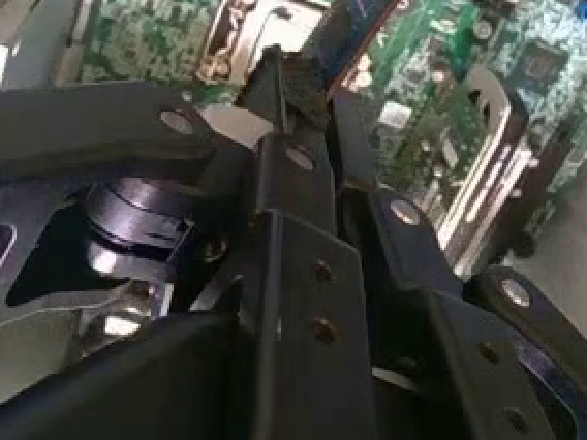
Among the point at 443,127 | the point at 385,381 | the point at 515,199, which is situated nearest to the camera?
the point at 385,381

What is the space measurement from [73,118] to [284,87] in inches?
2.14

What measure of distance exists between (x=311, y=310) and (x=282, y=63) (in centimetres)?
7.7

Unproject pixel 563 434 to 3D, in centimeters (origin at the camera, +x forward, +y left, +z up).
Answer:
(10.4, -3.3, -2.6)

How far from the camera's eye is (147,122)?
0.105 meters

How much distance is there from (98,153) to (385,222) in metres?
0.044

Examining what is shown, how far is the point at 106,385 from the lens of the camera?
0.073 m

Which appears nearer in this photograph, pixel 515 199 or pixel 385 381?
pixel 385 381

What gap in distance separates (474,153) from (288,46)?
3.79 inches

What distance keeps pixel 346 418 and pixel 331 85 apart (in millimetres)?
89

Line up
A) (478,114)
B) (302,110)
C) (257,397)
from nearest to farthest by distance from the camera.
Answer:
1. (257,397)
2. (302,110)
3. (478,114)

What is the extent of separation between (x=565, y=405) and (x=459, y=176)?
9.05 inches

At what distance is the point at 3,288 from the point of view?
95 millimetres

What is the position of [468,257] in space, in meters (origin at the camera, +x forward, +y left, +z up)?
(0.418, -0.088, -0.018)

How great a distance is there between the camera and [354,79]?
0.368m

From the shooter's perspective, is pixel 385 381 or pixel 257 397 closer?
pixel 257 397

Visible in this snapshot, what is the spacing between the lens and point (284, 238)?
9.4cm

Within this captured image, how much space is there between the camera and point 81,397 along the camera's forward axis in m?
0.071

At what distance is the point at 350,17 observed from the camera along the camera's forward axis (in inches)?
6.36

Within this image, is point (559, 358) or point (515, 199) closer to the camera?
point (559, 358)

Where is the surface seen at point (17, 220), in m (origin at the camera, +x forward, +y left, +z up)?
(0.090, 0.031, 0.000)

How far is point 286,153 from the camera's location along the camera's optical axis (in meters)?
0.120

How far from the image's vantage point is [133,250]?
0.109 meters
